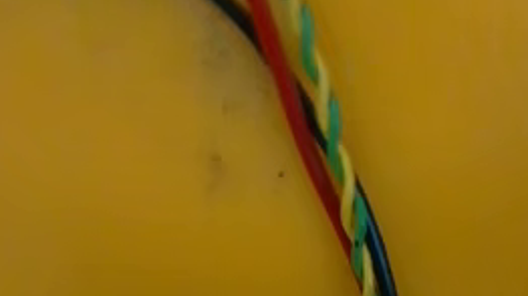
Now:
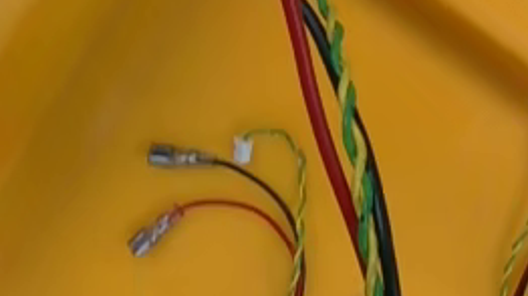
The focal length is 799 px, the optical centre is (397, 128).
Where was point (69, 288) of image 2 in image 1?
out of view
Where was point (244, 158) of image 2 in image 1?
out of view
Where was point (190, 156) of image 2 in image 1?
out of view
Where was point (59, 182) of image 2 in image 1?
out of view
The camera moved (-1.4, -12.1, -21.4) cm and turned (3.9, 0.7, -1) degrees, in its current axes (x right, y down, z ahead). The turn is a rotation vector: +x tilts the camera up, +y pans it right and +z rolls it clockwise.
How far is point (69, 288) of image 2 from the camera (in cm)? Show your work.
Match in image 1: out of view, so can't triangulate
Estimated depth ~ 27.9 cm
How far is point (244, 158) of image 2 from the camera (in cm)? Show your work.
Match in image 1: out of view, so can't triangulate
Estimated depth ~ 27.0 cm
